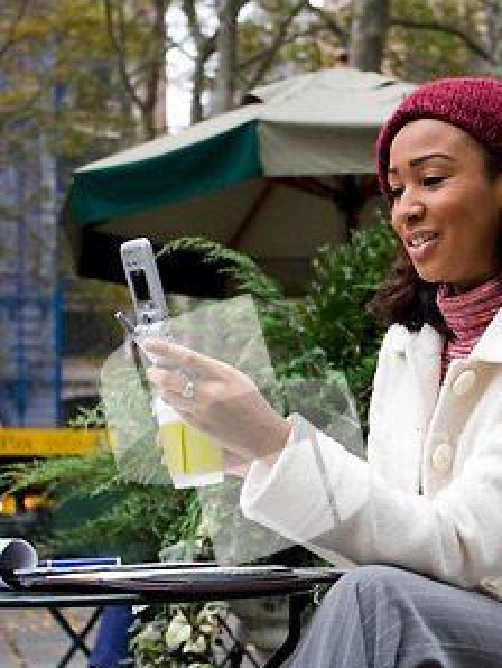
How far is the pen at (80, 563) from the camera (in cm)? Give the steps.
Edges: (38, 565), (121, 561)
Real span across the line of sight ~ 12.4 cm
Span in the image = sqrt((121 - 38)**2 + (565 - 561)**2) = 83 px
Focal length ~ 1440 px
Distance = focal length * real span / span in the image = 1440 * 12.4 / 83 = 215.1 cm
